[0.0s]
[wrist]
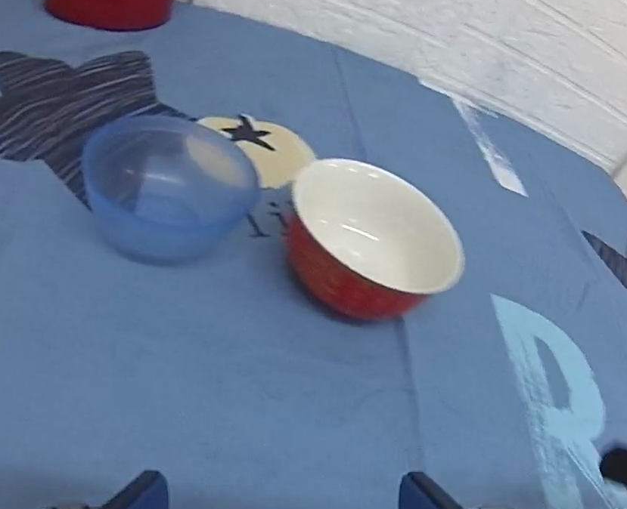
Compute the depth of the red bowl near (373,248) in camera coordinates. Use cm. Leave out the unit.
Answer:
37.8
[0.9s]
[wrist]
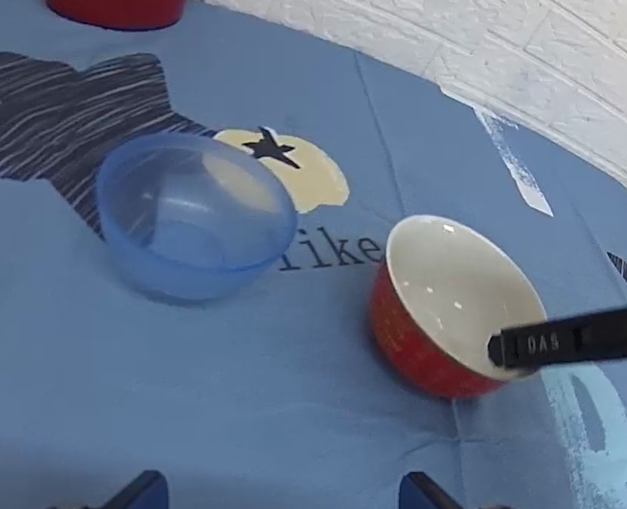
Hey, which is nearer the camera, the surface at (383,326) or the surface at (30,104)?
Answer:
surface at (383,326)
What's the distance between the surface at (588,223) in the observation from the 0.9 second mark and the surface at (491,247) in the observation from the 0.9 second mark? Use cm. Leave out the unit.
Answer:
32.5
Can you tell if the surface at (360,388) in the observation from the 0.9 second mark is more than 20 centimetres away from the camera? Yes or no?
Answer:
Yes.
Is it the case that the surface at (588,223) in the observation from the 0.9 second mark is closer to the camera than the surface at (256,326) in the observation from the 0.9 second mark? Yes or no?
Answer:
No.
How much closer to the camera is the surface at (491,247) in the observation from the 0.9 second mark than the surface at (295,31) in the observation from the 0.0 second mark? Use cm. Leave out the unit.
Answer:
32.7
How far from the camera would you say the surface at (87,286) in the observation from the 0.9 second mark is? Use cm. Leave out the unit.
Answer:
26.6
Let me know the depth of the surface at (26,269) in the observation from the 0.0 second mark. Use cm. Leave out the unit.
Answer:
27.7
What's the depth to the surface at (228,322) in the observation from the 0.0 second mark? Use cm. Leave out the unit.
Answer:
30.5
